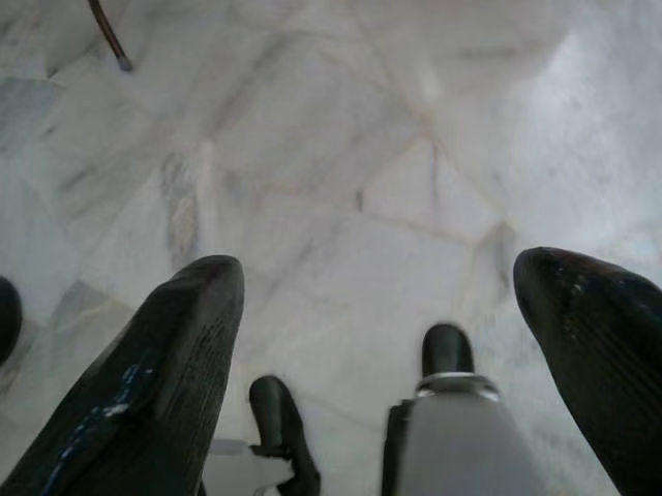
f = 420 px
Measured from the camera, the spot at pixel (207, 357) is 74 millimetres away.
Of the spot at pixel (582, 310) and the spot at pixel (367, 302), the camera is closer to the spot at pixel (582, 310).
Looking through the camera, the spot at pixel (254, 285) is about 725 millimetres away.
distance from the spot at pixel (491, 121) to the spot at pixel (207, 357) is roughly 684 millimetres
Looking through the camera, the spot at pixel (459, 172) is about 660 millimetres away.
The segment joining the spot at pixel (281, 330) and the spot at pixel (254, 285) has a length of 92 millimetres.
